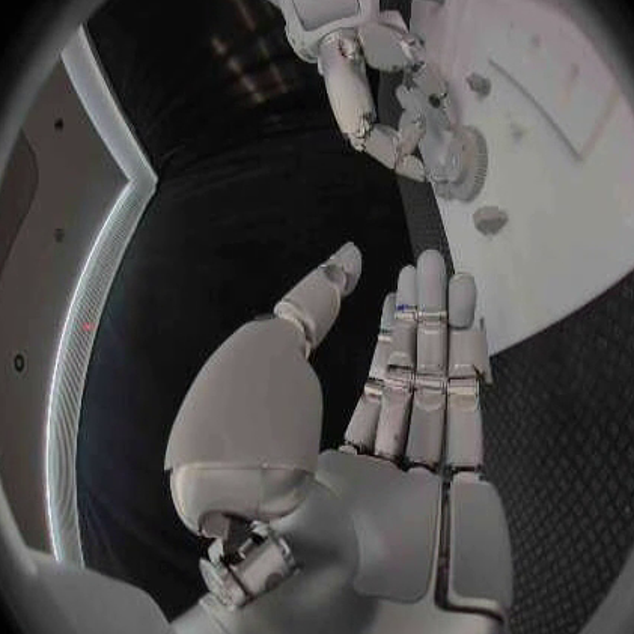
When you look at this photo, can you tell me which of the two, the surface at (454, 166) or the surface at (188, 187), is positioned farther away from the camera that took it?
the surface at (188, 187)
When you look at this photo, can you tell me which of the two, the surface at (252, 192) or the surface at (496, 310), is positioned farther away from the camera that took it?
the surface at (252, 192)
When you look at this photo, can you tell me which of the two, the surface at (298, 130) or the surface at (482, 229), is positioned farther away from the camera that took it?
the surface at (298, 130)
Say the depth of the surface at (490, 333). Measure in centimetres.
around 14.6 centimetres
I'm wondering how far the surface at (482, 229) is from the surface at (496, 310). Measure in centimetres.
around 5.9 centimetres
